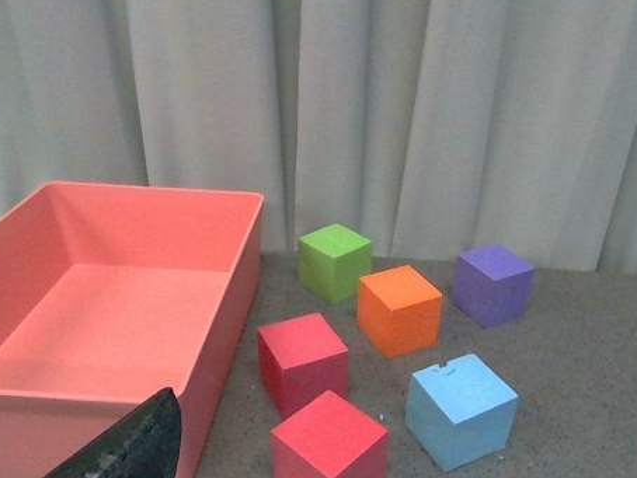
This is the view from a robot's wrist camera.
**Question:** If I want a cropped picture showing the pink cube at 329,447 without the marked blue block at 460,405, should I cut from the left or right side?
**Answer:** Right.

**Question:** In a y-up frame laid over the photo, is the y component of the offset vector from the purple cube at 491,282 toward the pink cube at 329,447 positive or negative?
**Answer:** Negative.

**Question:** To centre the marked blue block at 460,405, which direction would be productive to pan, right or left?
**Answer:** Right.

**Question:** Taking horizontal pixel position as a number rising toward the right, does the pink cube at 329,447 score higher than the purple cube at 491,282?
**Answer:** No.

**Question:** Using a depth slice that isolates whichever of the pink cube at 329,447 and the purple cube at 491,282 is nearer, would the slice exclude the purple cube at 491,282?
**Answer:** Yes.

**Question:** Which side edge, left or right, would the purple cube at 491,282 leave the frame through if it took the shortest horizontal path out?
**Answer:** Right.

